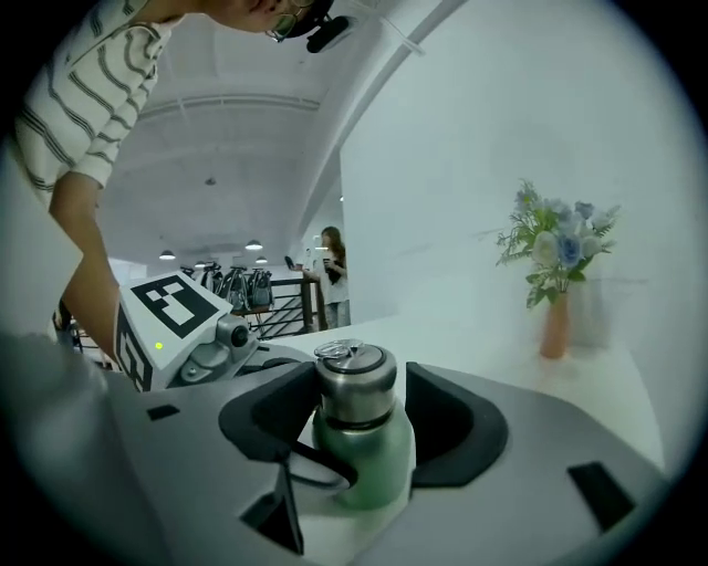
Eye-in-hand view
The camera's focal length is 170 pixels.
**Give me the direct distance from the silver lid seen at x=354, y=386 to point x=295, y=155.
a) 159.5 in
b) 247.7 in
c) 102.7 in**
a)

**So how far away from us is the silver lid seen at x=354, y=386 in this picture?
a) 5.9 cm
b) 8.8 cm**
b)

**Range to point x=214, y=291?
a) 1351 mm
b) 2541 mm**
a)

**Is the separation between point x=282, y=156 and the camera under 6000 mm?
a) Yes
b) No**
a)

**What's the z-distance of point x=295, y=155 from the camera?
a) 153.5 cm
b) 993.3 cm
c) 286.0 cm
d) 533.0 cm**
c)

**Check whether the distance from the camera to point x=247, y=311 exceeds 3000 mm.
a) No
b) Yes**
a)

